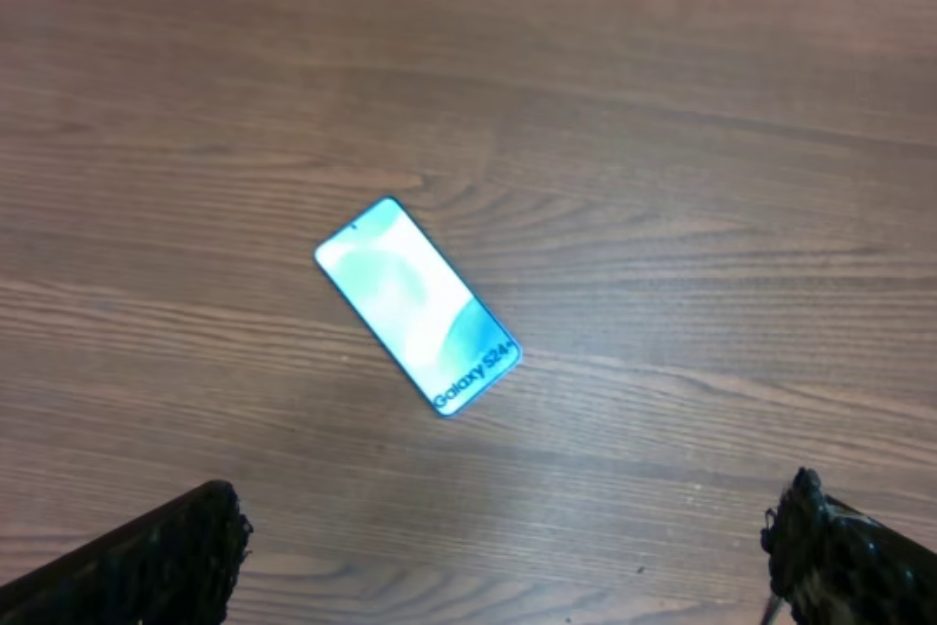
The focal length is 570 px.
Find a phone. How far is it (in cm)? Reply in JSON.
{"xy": [445, 339], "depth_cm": 40.6}
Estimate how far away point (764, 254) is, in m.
0.44
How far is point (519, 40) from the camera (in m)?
0.46
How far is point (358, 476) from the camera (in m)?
0.40
